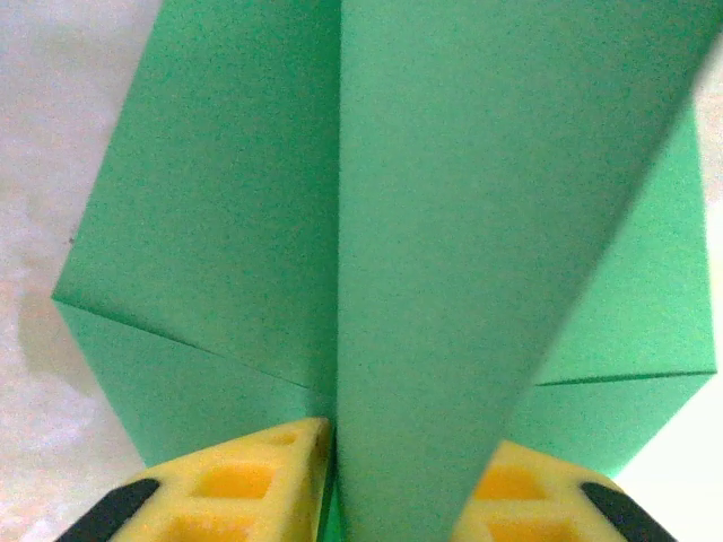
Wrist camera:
the spot at pixel (120, 463) depth from viewpoint = 9 centimeters
the spot at pixel (228, 180) depth from viewpoint = 8 centimeters
the spot at pixel (328, 200) depth from viewpoint = 8 centimeters
the spot at pixel (214, 442) depth from viewpoint = 9 centimeters
the spot at pixel (612, 307) depth from viewpoint = 9 centimeters
the spot at pixel (322, 452) depth from viewpoint = 8 centimeters
